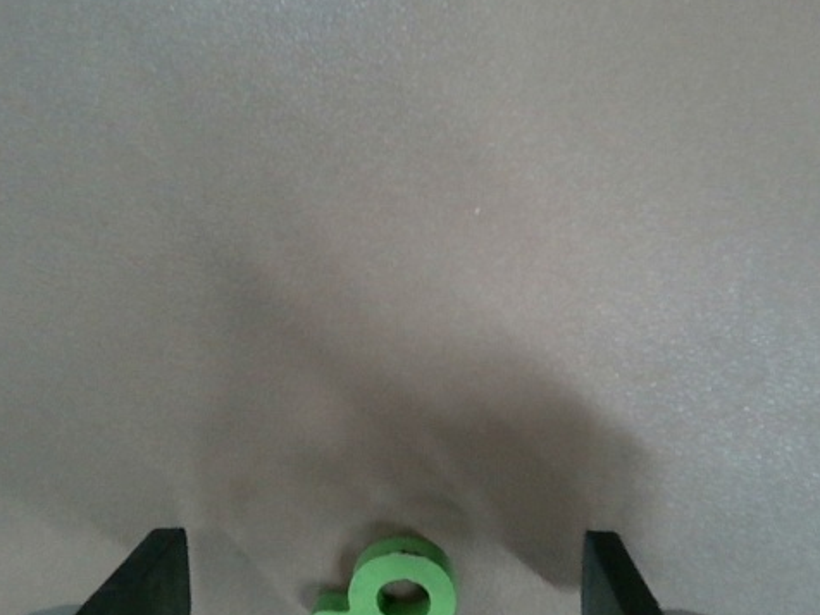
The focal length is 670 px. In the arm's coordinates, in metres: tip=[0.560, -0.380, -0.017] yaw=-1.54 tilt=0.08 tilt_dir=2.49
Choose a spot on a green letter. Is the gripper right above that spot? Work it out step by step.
Green letter: pixel (391, 600)
Going straight down, the gripper lands at: (385, 568)
Offset right in the picture ≈ 0.003 m
Offset up in the picture ≈ -0.001 m
Picture right, in the arm's axes = (cos(yaw), sin(yaw)) = (cos(-1.54), sin(-1.54)) = (0.031, -1.000)
Picture up, in the arm's axes = (-sin(yaw), cos(yaw)) = (1.000, 0.031)
Move = offset right × picture right + offset up × picture up = 0.003 × (0.031, -1.000) + (-0.001) × (1.000, 0.031) = (-0.001, -0.003) m
New position = tip + move = (0.560, -0.380) + (-0.001, -0.003) = (0.559, -0.383) m
Length of the move = √((-0.001)² + (-0.003)²) = 0.003 m
Lined up (within 0.02 m)? 0.003 < 0.02, so yes
